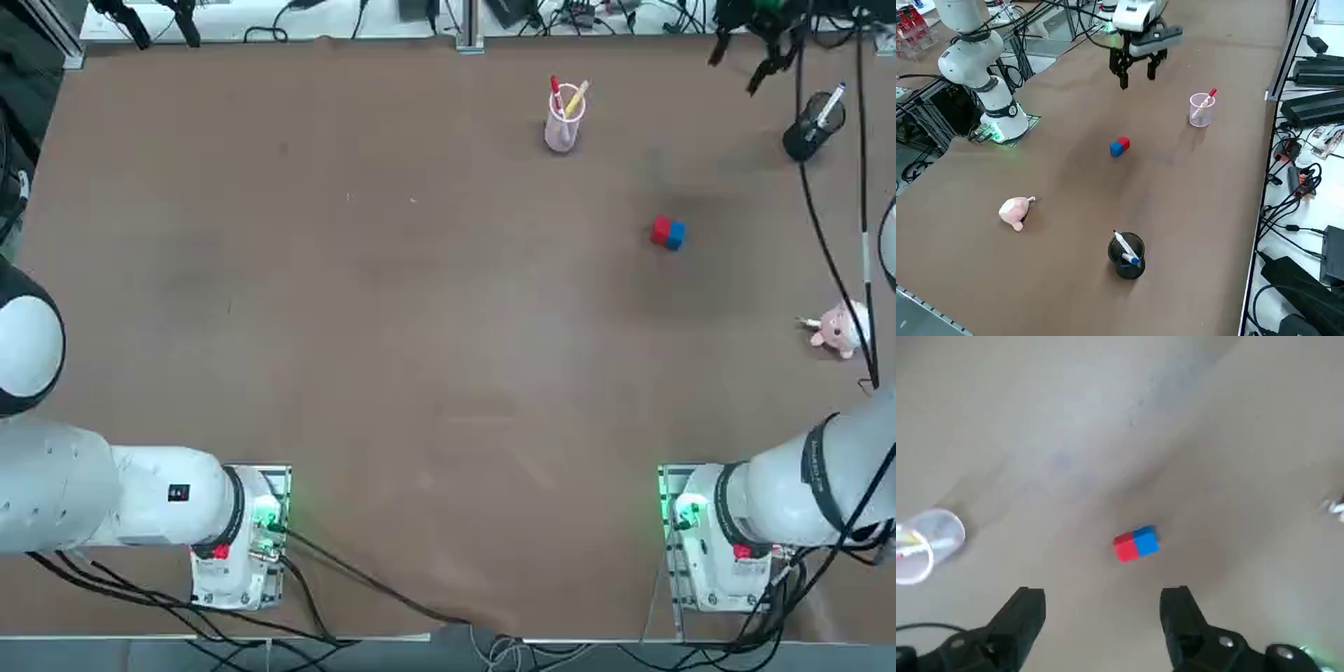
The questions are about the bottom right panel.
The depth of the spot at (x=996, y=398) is 420mm.
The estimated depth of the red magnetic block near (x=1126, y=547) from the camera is 454mm.
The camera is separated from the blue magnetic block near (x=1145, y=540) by 451mm.
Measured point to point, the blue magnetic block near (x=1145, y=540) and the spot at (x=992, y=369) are 357mm apart.
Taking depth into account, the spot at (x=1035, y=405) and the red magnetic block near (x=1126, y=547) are 271mm apart.
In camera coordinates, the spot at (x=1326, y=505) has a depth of 484mm.
